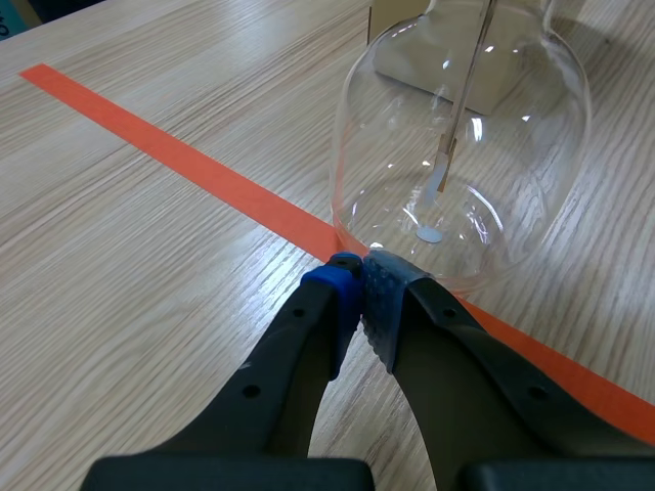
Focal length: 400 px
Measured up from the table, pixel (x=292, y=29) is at 0.00 metres.
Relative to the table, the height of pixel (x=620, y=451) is 0.09 metres.
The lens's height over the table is 0.15 metres.
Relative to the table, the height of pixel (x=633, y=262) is 0.00 metres.
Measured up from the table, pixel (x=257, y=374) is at 0.08 metres.
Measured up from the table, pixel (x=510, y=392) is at 0.09 metres.
